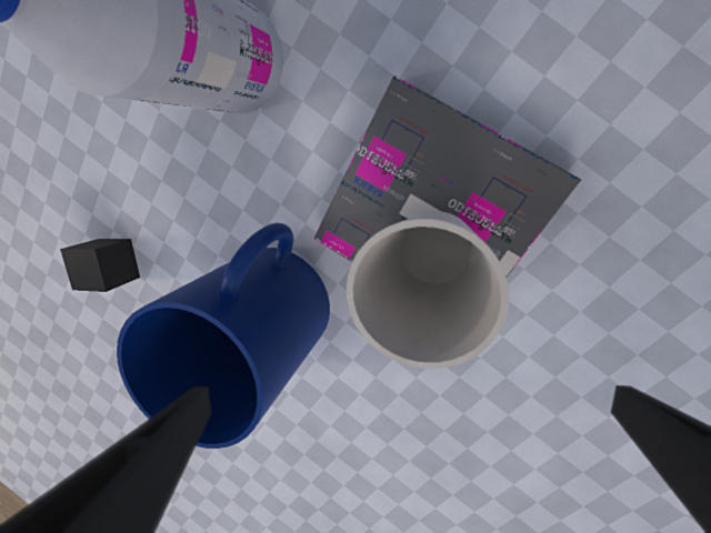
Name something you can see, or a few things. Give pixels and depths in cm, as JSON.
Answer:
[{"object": "mug", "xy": [208, 356], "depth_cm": 27.1}, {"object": "bottle", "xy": [156, 49], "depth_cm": 14.9}, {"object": "cup", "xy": [428, 292], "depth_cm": 22.5}, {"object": "block", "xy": [100, 264], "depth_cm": 29.0}, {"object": "box", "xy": [444, 177], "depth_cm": 21.8}]

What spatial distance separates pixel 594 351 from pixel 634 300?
0.041 metres

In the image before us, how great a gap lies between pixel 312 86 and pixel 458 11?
9.4 cm

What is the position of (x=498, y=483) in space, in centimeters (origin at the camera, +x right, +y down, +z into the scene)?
(11.1, 16.9, 29.6)

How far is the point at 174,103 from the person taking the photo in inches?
7.61

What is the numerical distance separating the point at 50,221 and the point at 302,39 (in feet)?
0.902

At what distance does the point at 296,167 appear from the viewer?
0.261 m

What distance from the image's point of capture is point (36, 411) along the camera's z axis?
16.76 inches

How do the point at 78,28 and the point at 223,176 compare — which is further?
the point at 223,176

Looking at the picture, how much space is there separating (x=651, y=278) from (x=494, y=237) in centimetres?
9.8

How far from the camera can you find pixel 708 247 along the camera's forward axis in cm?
21.3

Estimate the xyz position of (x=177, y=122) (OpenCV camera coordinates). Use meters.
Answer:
(-0.129, -0.104, 0.274)

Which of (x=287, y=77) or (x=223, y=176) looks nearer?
(x=287, y=77)

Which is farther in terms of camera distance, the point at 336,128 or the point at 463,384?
the point at 463,384

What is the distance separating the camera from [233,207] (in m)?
0.283

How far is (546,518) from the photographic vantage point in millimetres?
295

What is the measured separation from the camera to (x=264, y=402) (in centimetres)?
19.6

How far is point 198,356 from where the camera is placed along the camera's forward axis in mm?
265
